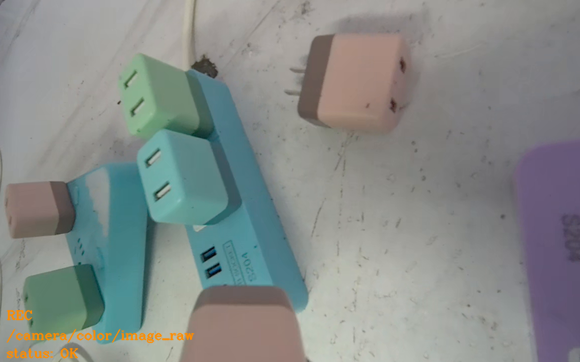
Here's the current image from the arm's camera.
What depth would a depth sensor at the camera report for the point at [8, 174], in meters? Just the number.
0.456
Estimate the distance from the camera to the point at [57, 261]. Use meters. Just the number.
0.353
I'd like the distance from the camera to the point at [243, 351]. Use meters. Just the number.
0.068
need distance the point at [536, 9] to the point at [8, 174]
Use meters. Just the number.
0.607
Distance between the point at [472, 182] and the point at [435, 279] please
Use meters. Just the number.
0.044
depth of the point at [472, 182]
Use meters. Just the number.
0.165
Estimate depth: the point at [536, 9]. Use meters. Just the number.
0.161
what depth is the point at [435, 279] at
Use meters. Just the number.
0.168
